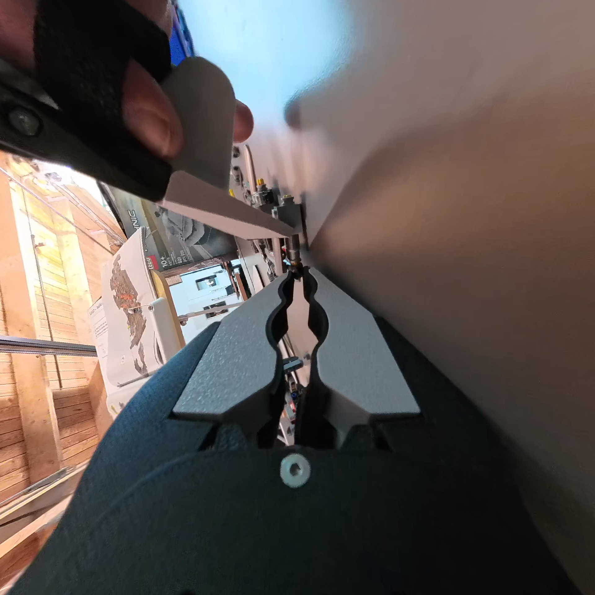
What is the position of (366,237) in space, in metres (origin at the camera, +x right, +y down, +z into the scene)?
(0.025, -0.021, 0.089)

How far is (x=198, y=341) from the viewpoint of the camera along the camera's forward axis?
0.086m

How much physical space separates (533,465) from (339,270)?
88mm

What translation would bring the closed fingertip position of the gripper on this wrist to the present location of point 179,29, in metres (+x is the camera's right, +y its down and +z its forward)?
(-0.156, -0.338, 0.178)

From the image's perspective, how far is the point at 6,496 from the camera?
2.403 metres

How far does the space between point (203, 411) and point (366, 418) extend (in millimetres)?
41

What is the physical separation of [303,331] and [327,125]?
17.4 cm

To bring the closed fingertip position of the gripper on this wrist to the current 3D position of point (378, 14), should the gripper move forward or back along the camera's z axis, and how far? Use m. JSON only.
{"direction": "back", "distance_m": 0.095}

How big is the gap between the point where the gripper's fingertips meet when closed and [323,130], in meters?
0.075

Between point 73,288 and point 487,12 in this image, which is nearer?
point 487,12

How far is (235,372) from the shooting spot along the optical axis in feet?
0.243

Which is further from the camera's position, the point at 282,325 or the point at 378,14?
the point at 282,325

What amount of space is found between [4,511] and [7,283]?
8.294 ft

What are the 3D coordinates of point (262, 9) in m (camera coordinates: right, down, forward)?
(-0.016, -0.127, 0.110)

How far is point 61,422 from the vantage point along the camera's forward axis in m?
3.290

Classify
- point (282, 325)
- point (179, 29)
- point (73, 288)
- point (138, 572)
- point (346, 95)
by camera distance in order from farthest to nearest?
point (73, 288) > point (179, 29) > point (282, 325) > point (346, 95) > point (138, 572)

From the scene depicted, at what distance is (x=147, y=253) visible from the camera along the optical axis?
658 millimetres

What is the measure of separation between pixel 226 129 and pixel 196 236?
0.643 metres

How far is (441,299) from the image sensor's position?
0.217 feet

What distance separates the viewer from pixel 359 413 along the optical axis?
2.51 inches

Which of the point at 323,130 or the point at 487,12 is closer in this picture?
the point at 487,12

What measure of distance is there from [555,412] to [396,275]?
0.047 m

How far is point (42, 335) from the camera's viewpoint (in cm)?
343.5

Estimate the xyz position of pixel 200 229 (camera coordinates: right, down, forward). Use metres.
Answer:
(-0.270, -0.189, 0.693)

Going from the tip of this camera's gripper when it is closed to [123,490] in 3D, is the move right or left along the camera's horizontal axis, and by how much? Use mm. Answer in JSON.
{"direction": "left", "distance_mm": 35}

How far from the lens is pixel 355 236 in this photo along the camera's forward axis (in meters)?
0.097

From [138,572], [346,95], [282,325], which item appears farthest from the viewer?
[282,325]
